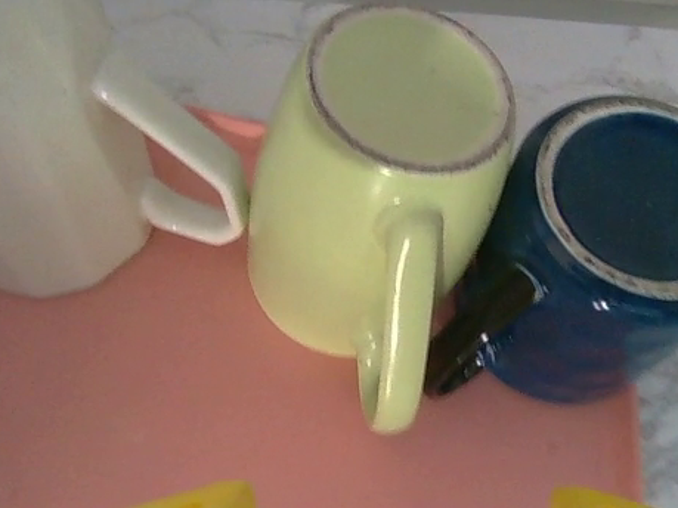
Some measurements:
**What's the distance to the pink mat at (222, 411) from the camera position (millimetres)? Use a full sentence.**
In camera coordinates, the pink mat has a depth of 210mm.

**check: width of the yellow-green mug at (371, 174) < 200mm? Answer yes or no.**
yes

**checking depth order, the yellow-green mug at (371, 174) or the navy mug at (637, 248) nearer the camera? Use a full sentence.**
Depth-wise, of the yellow-green mug at (371, 174) and the navy mug at (637, 248), the nearer is the yellow-green mug.

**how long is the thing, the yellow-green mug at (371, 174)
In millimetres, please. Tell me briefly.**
Along its longest axis, the yellow-green mug at (371, 174) measures 122mm.

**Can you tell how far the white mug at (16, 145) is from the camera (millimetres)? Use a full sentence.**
The white mug at (16, 145) lies at roughly 147mm from the camera.

